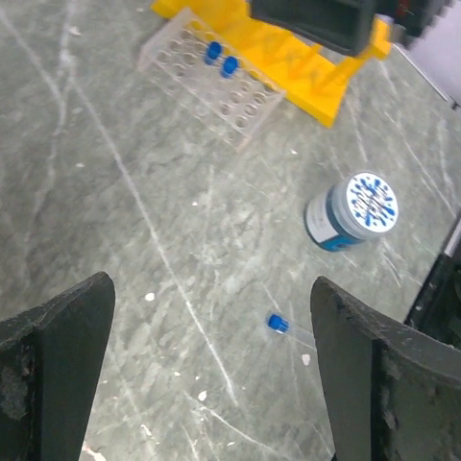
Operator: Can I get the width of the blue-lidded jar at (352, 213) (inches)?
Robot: about 2.3 inches
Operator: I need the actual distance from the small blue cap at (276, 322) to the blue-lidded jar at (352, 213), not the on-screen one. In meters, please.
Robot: about 0.121 meters
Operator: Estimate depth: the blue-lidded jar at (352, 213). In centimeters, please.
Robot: about 37.3 centimeters
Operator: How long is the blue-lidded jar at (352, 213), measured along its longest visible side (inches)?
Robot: about 3.5 inches
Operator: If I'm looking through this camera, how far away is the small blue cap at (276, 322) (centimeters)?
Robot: about 38.4 centimeters
